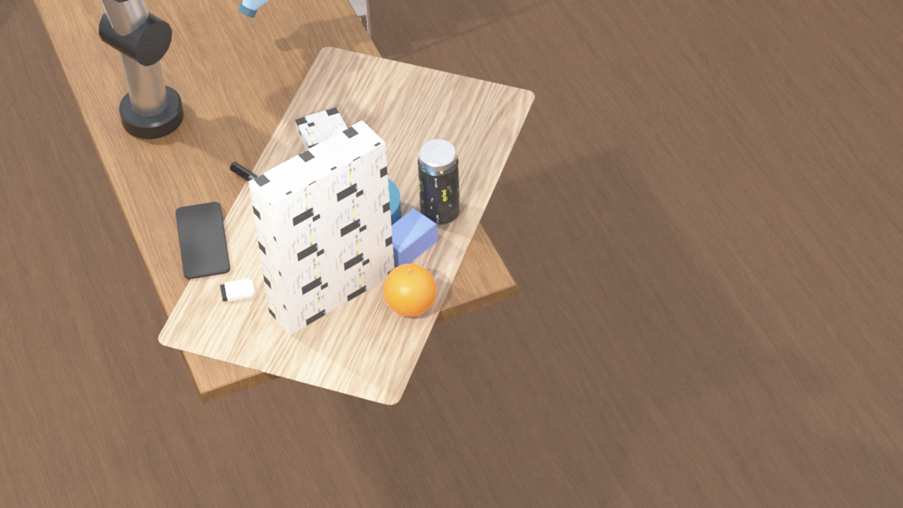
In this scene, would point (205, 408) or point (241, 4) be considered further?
point (205, 408)

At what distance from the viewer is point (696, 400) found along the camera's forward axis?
3753 mm

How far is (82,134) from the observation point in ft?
14.084

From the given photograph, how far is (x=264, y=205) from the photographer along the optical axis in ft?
8.461

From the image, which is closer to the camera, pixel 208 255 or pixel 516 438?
pixel 208 255

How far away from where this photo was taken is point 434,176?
2.819m

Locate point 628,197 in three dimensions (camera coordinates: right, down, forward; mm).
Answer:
(393, -124, 4121)

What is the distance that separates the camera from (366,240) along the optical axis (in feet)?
9.002

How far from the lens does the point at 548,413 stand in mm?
3741

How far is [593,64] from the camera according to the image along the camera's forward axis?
4.405 m

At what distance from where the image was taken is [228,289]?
2.818 m

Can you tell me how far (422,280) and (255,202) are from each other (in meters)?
0.295

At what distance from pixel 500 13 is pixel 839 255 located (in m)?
1.069

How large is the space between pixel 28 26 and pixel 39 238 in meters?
0.704

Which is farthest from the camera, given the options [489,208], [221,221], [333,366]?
[489,208]

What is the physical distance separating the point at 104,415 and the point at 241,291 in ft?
3.470

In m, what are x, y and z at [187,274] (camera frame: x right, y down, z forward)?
(-0.403, 0.031, 2.844)
